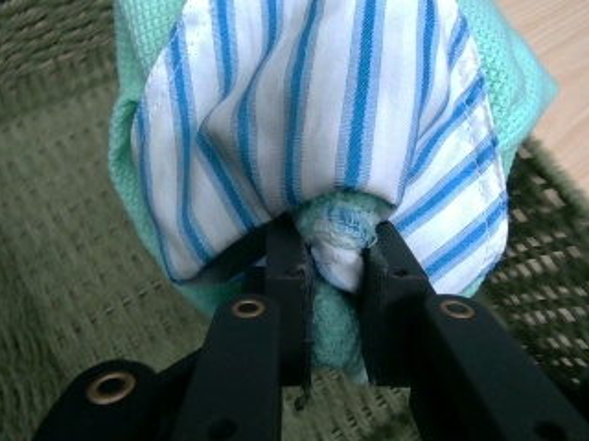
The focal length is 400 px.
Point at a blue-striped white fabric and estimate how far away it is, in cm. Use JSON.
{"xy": [315, 96], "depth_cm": 7.9}
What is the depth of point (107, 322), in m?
0.24
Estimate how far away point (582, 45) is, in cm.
34.3
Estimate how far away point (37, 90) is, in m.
0.29
